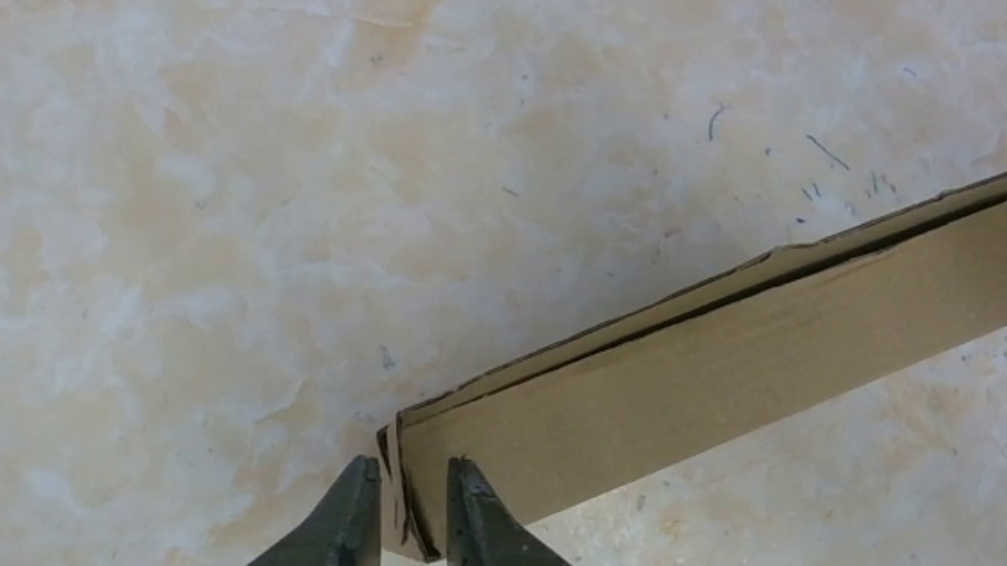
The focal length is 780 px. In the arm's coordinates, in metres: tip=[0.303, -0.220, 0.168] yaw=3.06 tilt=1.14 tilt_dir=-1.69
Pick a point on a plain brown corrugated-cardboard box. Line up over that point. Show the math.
Plain brown corrugated-cardboard box: pixel (842, 307)
Going straight down, the gripper lands at: (405, 491)
Offset right in the picture ≈ 0.107 m
Offset up in the picture ≈ 0.047 m
Picture right, in the arm's axes = (cos(yaw), sin(yaw)) = (cos(3.06), sin(3.06)) = (-0.997, 0.082)
Picture up, in the arm's axes = (-sin(yaw), cos(yaw)) = (-0.082, -0.997)
Move = offset right × picture right + offset up × picture up = 0.107 × (-0.997, 0.082) + 0.047 × (-0.082, -0.997) = (-0.111, -0.038) m
Goal = tip + move = (0.303, -0.220) + (-0.111, -0.038) = (0.192, -0.258) m
Length of the move = √((-0.111)² + (-0.038)²) = 0.117 m
Lined up already (within 0.02 m)? 0.117 ≥ 0.02, so no
